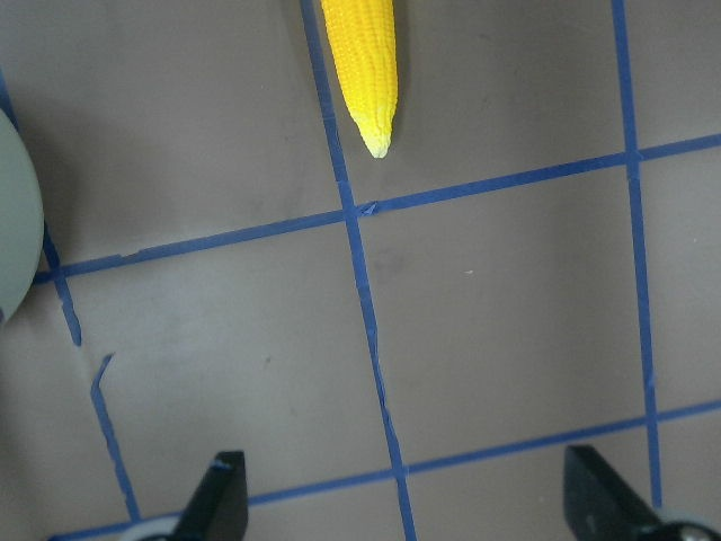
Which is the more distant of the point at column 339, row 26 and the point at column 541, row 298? The point at column 541, row 298, it's more distant.
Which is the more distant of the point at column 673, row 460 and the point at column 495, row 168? The point at column 673, row 460, it's more distant.
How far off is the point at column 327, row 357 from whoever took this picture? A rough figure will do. Around 45 centimetres.
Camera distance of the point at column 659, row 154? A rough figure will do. Maybe 43 centimetres.
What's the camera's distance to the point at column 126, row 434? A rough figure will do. Roughly 46 centimetres from the viewpoint.
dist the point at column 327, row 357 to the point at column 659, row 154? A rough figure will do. Approximately 32 centimetres.
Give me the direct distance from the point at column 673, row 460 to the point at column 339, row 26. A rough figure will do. Best guess: 48 centimetres.
